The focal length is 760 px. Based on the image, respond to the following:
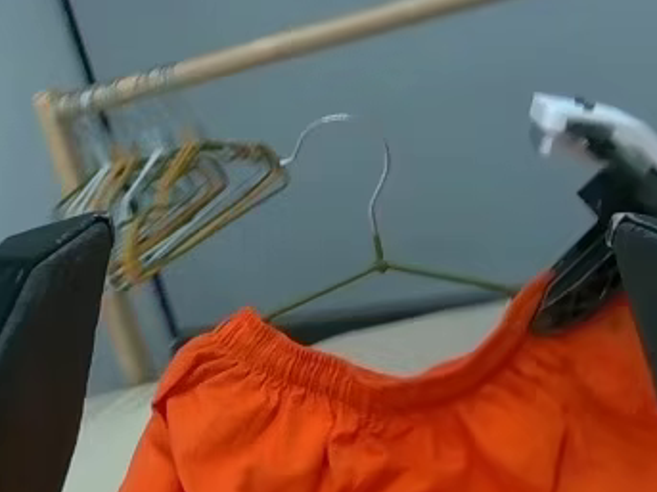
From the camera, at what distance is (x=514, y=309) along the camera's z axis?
0.39m

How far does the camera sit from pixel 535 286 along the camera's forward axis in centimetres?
38.9

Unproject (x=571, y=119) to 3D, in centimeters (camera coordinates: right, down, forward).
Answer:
(11.5, -6.1, 36.2)

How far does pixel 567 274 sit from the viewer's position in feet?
1.25

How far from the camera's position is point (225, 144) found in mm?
825

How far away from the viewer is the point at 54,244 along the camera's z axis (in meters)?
0.08

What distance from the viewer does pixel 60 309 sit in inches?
3.17

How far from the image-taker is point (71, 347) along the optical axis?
0.09 metres

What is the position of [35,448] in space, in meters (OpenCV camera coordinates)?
(-0.030, 0.020, 0.075)

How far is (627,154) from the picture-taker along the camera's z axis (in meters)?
0.36
